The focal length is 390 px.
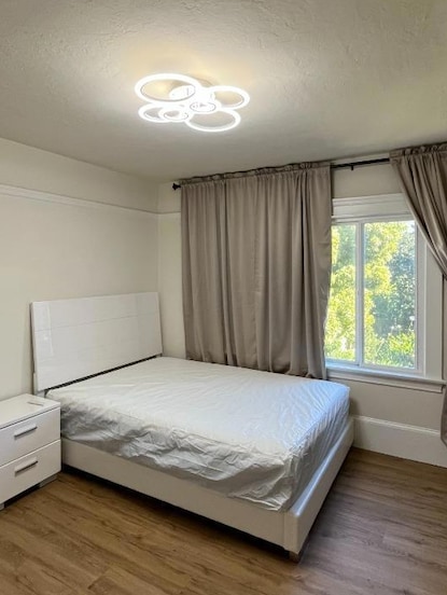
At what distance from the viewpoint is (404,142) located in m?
2.94

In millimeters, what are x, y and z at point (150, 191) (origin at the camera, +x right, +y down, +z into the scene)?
(-816, -1175, 4190)

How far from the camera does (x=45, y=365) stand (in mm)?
2999

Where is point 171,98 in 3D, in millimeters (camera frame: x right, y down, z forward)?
(-266, -1013, 1920)

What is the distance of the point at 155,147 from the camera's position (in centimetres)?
295

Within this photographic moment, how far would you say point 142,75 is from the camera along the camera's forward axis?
187 centimetres

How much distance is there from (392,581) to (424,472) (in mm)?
1274

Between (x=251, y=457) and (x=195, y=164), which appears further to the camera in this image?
(x=195, y=164)

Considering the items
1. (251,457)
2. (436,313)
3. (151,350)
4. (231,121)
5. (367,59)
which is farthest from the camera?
(151,350)

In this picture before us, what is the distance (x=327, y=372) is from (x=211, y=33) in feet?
9.20

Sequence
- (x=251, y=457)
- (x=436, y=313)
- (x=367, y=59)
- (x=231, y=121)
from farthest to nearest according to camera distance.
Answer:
(x=436, y=313) > (x=231, y=121) > (x=251, y=457) > (x=367, y=59)

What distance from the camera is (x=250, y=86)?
201cm

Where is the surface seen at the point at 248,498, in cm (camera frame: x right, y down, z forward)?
(13, 108, 211)

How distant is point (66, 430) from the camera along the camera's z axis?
2836 mm

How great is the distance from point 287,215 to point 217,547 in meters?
2.60

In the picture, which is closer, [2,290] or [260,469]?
[260,469]

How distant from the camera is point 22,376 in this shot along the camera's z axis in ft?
9.59

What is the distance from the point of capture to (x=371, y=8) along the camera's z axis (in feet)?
4.65

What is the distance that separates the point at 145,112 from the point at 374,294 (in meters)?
2.37

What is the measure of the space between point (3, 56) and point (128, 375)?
2.51 metres

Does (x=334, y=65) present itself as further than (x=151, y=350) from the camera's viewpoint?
No

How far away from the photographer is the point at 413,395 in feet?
10.6

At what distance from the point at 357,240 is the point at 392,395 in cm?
133
